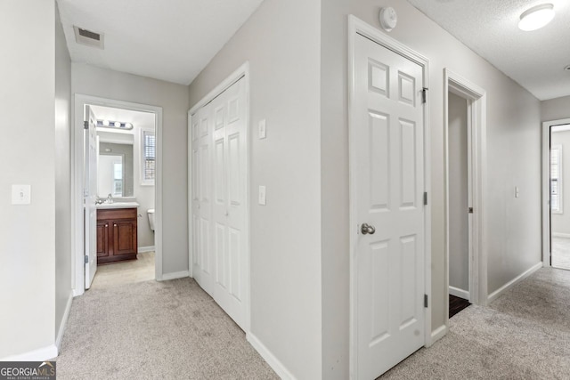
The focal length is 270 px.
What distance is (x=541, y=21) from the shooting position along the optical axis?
6.32 ft

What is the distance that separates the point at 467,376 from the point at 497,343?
1.94ft

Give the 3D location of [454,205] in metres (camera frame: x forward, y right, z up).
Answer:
(2.99, 1.87, -0.17)

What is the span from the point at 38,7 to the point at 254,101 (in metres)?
1.52

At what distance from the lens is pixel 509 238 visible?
310 cm

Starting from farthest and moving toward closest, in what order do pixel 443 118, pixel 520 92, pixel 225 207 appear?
pixel 520 92, pixel 225 207, pixel 443 118

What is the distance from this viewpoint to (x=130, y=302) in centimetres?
273

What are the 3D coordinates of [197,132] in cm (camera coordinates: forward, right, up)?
(325, -105, 70)

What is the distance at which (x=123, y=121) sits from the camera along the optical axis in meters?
4.88

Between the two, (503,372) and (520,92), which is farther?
(520,92)

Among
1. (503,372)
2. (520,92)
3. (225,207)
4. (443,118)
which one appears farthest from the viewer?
(520,92)

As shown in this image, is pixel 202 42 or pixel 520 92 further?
pixel 520 92

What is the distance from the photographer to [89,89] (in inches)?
116

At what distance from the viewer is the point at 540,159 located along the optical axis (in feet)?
12.5

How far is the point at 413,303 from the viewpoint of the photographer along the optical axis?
1862 millimetres

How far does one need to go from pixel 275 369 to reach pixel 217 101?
7.55ft

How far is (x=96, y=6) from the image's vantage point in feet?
6.57

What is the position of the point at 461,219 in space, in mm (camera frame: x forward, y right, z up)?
(2930, 1914, -318)

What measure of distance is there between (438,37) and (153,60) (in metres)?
2.69

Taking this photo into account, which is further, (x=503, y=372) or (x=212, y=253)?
(x=212, y=253)

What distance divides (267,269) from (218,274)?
103 cm

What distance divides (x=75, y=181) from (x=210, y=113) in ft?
5.17

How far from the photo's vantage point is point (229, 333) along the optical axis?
84.4 inches
